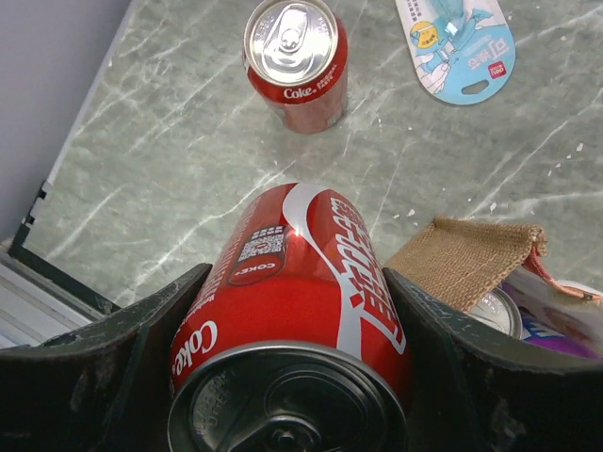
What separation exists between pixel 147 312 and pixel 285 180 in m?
0.242

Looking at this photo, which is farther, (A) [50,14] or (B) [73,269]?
(B) [73,269]

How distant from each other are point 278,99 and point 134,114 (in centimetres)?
18.7

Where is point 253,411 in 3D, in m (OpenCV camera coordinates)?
(-0.010, 0.039, 0.077)

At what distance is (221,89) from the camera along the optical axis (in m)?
0.331

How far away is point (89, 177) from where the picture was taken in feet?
1.149

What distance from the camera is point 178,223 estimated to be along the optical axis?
0.341 metres

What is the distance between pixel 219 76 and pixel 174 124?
0.195 ft

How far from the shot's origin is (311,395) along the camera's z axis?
7.5cm

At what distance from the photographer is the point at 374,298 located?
0.097 meters

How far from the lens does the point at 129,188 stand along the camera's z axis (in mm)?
346

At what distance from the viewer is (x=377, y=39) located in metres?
0.314

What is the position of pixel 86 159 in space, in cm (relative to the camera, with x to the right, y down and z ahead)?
(-20.5, -6.6, 35.0)

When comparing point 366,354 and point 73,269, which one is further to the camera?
point 73,269

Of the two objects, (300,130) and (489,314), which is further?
(300,130)

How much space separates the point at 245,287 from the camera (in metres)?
0.091

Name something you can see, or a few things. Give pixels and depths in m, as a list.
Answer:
- red cola can [301, 273]: 0.093 m
- blue-and-white packet [457, 48]: 0.304 m

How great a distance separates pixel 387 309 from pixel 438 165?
247 mm
